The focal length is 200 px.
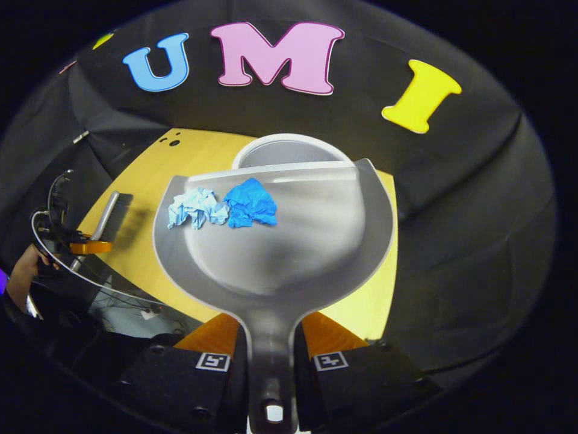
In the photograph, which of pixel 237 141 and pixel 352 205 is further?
pixel 237 141

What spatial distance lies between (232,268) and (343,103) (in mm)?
532

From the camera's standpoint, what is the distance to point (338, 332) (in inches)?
3.72

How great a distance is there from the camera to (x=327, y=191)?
0.173 m

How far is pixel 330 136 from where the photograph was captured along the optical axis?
1.861ft

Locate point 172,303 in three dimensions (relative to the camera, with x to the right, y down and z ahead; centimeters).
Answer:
(-28.4, 24.6, 36.9)

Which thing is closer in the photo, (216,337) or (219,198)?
(216,337)

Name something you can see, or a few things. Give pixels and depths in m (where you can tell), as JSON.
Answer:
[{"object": "tabletop", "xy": [193, 157], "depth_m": 0.676}, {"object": "broom", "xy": [112, 211]}]

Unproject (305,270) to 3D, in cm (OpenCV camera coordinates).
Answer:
(1.4, 5.0, 15.4)

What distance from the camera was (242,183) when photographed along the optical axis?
177 mm

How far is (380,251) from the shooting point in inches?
5.08

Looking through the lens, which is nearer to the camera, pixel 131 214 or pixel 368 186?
pixel 368 186

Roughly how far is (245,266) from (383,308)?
0.461m

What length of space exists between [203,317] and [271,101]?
0.697 meters

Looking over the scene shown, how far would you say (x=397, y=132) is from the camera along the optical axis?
45.7cm

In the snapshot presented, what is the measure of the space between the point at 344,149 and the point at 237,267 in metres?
0.594

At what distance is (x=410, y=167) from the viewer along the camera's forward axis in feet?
1.824

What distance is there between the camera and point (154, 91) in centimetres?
44.4
